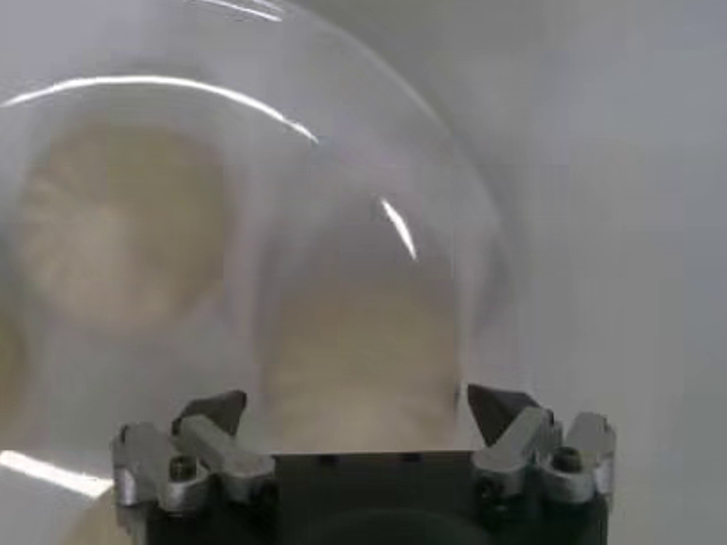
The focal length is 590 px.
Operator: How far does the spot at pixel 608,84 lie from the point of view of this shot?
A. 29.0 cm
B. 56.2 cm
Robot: A. 29.0 cm
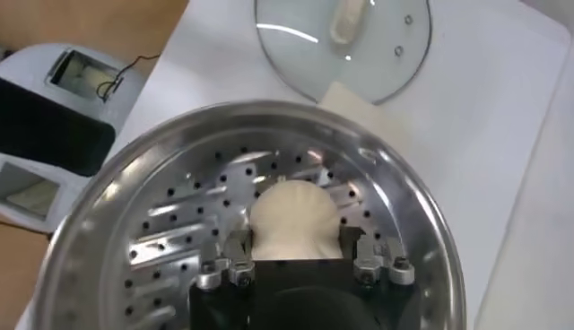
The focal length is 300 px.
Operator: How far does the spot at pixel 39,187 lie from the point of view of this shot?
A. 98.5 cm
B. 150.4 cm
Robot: A. 98.5 cm
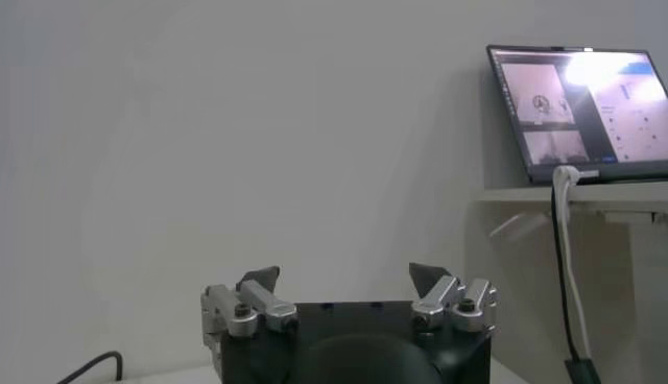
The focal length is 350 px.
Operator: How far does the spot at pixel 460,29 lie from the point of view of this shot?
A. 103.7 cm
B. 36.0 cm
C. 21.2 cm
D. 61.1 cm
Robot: D. 61.1 cm
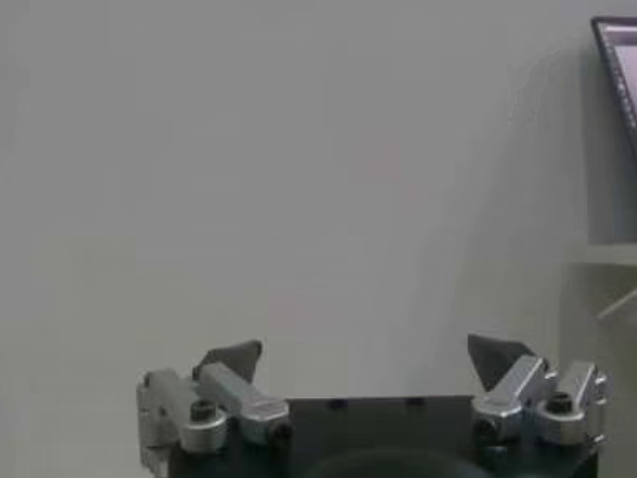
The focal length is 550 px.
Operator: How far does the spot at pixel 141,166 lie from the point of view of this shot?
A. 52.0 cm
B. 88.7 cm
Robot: A. 52.0 cm
